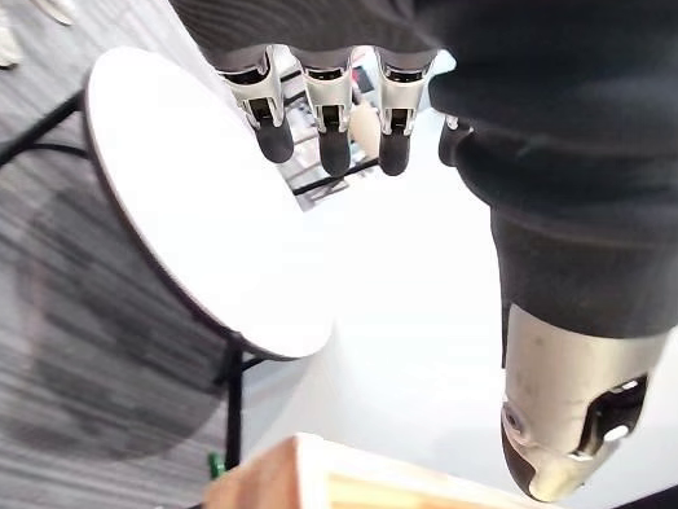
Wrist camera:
- the spot at (584, 198) depth from viewpoint: 58 mm
- 3D distance between the spot at (589, 267) and the spot at (427, 255): 1051 mm
- camera depth of the spot at (25, 218): 898 mm
- larger camera distance the spot at (427, 255) or the spot at (157, 416): the spot at (427, 255)
- the spot at (589, 267) depth: 67 mm
- the spot at (630, 398) distance from lens: 82 mm
- the spot at (602, 170) range from camera: 56 mm
- true distance the spot at (25, 218) to the spot at (157, 416): 514 mm
